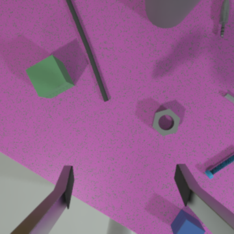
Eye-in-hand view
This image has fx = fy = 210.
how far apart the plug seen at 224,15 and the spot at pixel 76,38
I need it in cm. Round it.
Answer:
16
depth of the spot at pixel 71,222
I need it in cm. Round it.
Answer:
112
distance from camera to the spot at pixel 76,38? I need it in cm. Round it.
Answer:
23
